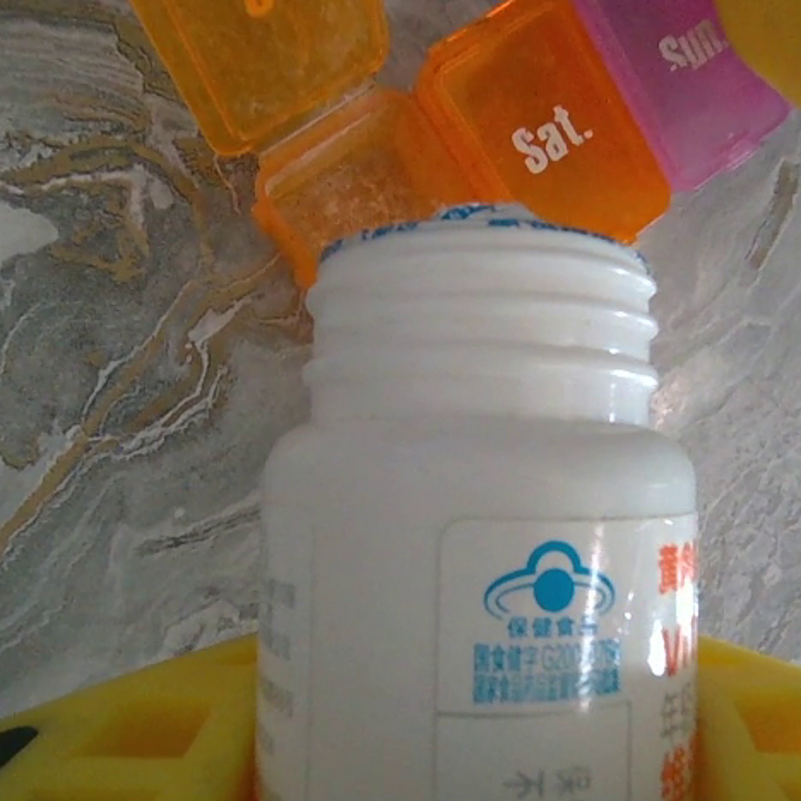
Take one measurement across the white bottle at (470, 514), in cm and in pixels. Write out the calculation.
True size ≈ 4.0 cm
Edge pixels: (264, 514), (694, 514)
Apparent size = 694 - 264 = 430 px
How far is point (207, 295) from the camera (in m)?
0.111
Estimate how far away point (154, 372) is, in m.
0.110
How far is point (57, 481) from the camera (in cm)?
10.7
